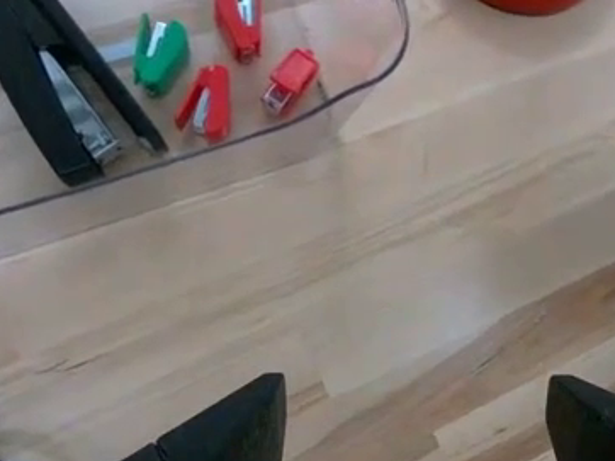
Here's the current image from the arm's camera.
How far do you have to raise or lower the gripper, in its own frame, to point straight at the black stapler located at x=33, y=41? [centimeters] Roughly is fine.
Up 9 centimeters
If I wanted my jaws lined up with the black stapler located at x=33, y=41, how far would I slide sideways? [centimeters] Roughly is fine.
Left 18 centimeters
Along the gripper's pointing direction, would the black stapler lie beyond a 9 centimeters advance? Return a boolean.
True
